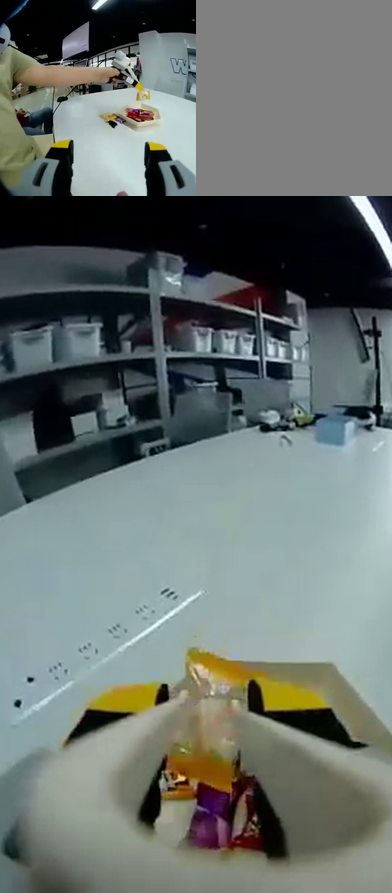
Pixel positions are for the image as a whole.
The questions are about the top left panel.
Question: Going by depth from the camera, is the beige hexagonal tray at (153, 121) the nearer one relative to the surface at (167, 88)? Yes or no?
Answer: yes

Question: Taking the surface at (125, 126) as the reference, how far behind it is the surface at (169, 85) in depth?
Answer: around 142.4 cm

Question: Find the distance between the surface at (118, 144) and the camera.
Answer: around 22.7 cm

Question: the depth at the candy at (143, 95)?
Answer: around 35.0 cm

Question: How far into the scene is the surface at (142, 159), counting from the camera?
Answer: around 15.5 cm

